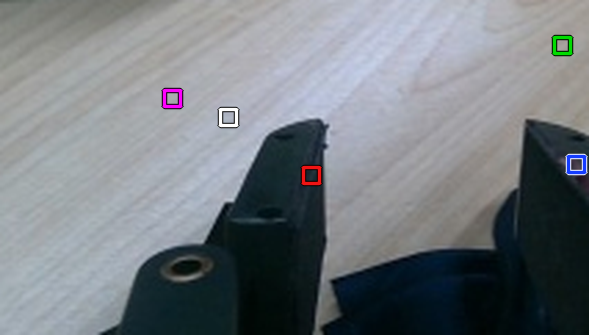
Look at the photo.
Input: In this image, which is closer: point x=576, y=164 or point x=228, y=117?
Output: Point x=576, y=164
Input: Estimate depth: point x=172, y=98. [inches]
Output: 6.4 inches
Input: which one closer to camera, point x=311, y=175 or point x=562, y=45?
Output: Point x=311, y=175
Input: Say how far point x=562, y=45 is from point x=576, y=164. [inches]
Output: 3.9 inches
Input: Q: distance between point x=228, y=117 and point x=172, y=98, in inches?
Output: 0.6 inches
